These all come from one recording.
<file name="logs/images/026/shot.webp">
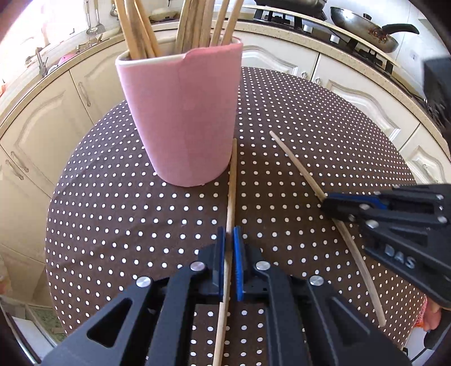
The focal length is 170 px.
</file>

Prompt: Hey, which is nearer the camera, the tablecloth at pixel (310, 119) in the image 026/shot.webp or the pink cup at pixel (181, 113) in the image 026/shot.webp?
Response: the pink cup

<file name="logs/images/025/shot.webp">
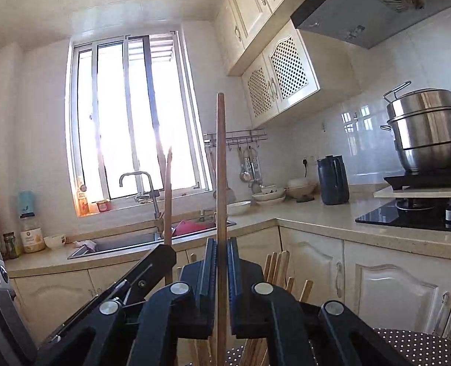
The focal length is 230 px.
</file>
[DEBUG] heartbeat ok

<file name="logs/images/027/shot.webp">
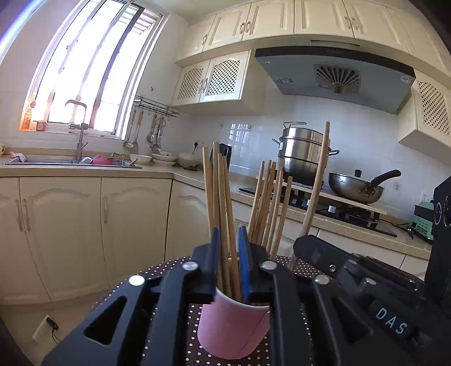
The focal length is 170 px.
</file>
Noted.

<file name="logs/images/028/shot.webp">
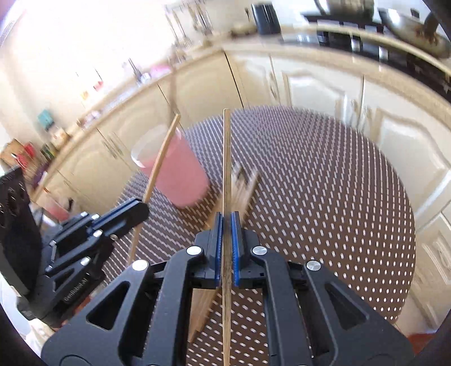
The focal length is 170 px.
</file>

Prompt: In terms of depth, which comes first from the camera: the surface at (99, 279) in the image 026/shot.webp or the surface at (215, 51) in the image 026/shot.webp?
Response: the surface at (215, 51) in the image 026/shot.webp

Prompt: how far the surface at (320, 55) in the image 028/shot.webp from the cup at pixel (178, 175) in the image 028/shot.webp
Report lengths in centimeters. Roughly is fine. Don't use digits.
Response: forty-six centimetres

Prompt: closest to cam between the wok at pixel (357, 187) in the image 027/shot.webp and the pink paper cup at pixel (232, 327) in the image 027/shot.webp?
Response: the pink paper cup

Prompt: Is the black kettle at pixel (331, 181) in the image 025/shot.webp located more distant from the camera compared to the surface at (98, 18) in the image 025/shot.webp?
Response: no

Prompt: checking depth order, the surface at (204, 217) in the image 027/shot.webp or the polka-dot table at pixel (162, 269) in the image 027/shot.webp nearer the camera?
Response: the polka-dot table at pixel (162, 269) in the image 027/shot.webp

